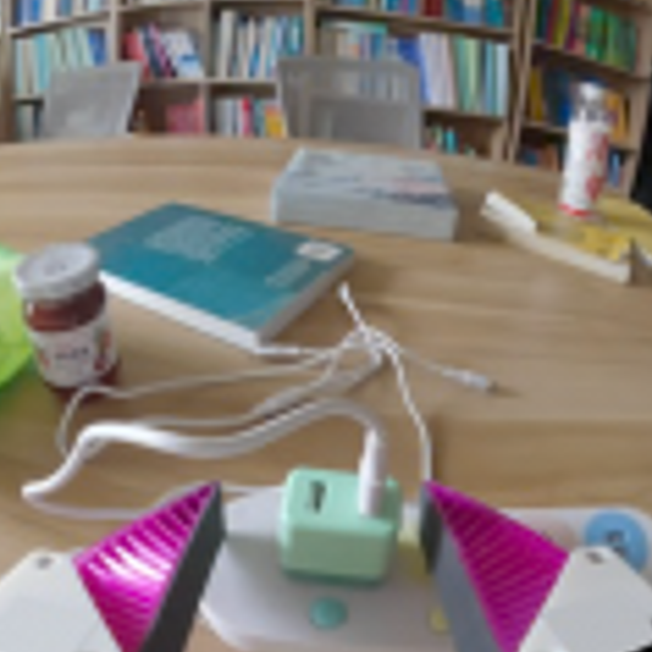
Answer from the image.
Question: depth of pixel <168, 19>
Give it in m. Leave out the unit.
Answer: 1.616

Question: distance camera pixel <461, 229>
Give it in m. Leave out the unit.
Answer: 0.585

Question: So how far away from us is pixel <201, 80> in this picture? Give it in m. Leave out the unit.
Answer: 1.684

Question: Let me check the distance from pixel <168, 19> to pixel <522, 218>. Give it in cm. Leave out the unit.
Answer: 178.8

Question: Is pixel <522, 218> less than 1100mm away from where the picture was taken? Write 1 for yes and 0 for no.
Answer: 1

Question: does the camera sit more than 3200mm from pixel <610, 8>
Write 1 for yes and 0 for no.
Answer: 0

